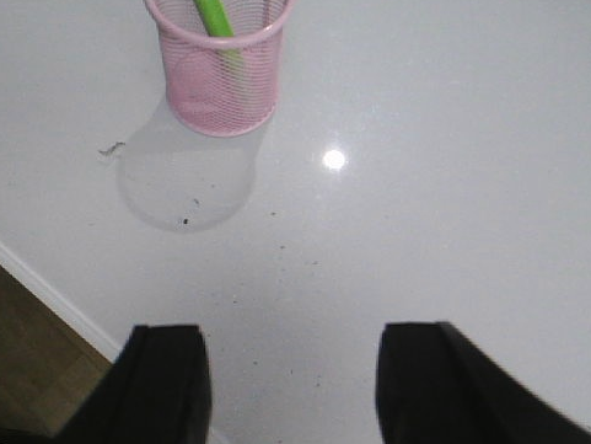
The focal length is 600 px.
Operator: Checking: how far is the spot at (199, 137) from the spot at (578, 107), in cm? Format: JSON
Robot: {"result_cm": 28.6}
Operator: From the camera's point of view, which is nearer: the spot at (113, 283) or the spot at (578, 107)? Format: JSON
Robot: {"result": "spot at (113, 283)"}
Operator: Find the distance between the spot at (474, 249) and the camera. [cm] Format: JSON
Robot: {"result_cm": 40.6}
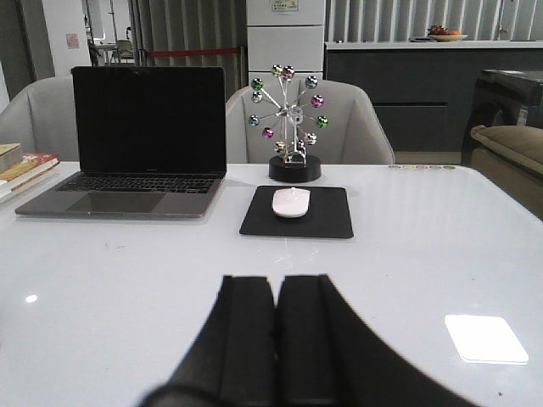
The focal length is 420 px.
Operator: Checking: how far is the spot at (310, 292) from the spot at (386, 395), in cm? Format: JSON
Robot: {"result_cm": 4.0}
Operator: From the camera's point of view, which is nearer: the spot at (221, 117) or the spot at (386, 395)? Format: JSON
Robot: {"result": "spot at (386, 395)"}
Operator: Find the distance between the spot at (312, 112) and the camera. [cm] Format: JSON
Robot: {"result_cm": 104.5}
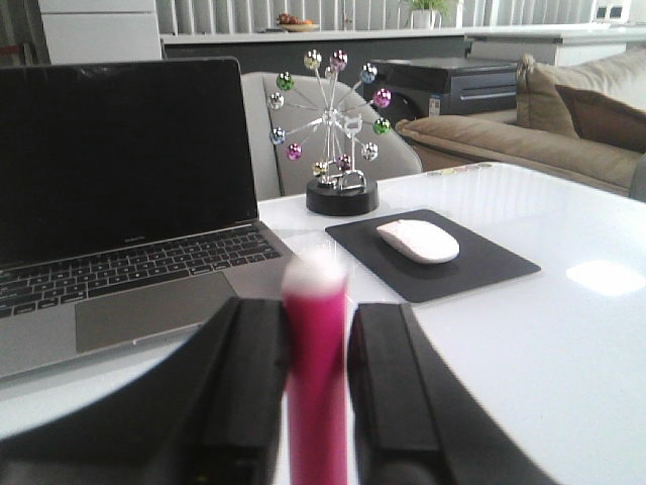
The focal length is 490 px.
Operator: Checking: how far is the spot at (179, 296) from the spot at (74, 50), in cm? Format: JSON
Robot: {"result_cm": 281.3}
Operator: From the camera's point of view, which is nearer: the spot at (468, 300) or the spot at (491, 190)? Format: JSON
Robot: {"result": "spot at (468, 300)"}
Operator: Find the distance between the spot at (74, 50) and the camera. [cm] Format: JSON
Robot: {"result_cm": 277.4}
